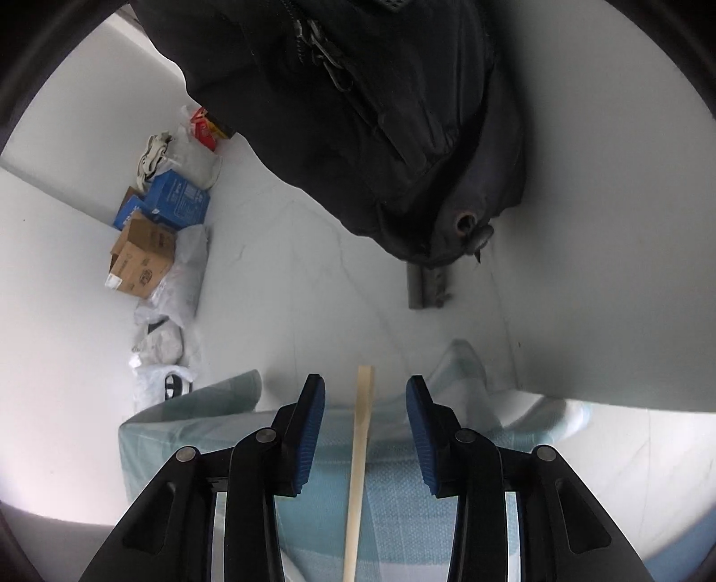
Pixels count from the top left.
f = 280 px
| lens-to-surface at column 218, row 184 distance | 43.1 inches |
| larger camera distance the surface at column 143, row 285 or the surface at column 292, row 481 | the surface at column 143, row 285 |
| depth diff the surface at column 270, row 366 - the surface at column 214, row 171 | -16.7 inches |
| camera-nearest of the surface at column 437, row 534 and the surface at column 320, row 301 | the surface at column 437, row 534 |
